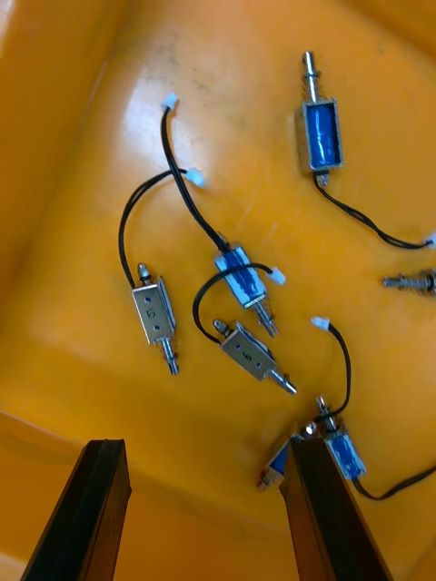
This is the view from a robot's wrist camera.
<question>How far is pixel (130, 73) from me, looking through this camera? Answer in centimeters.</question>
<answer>Approximately 16.5 cm</answer>
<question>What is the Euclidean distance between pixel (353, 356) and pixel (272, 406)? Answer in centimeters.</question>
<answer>Approximately 5.4 cm</answer>
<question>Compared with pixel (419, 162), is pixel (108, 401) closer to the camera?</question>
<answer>No</answer>
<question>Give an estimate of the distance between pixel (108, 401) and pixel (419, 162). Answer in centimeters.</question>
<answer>Approximately 20.8 cm</answer>
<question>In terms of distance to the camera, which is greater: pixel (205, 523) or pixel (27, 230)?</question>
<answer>Pixel (205, 523)</answer>
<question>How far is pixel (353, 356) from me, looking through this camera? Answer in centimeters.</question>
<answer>Approximately 19.8 cm</answer>
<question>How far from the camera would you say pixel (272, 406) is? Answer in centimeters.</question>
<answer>Approximately 20.5 cm</answer>
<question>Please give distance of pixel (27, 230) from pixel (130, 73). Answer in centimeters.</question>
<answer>Approximately 9.0 cm</answer>
